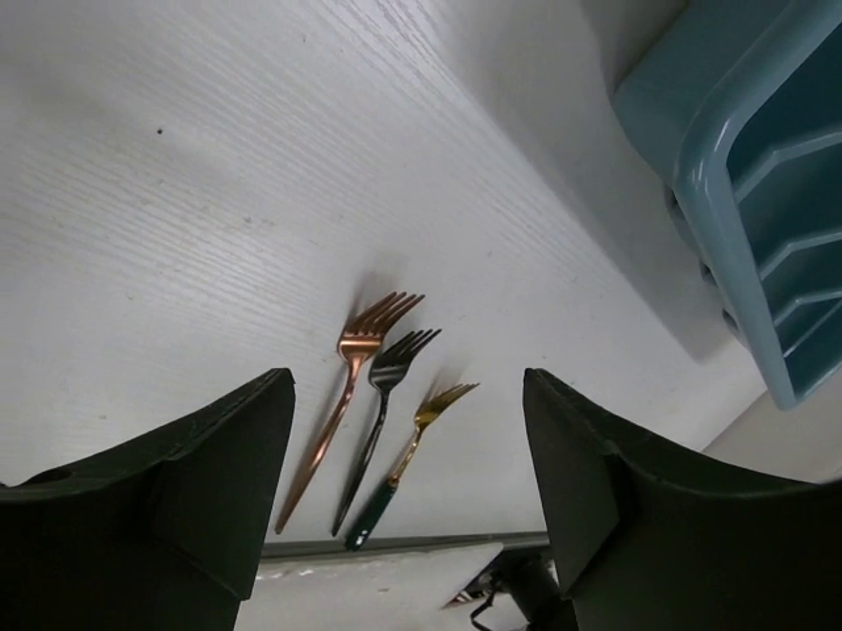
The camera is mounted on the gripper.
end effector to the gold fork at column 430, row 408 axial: 0.097 metres
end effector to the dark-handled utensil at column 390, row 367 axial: 0.089 metres
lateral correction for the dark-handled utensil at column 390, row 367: left
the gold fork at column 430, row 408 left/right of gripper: right
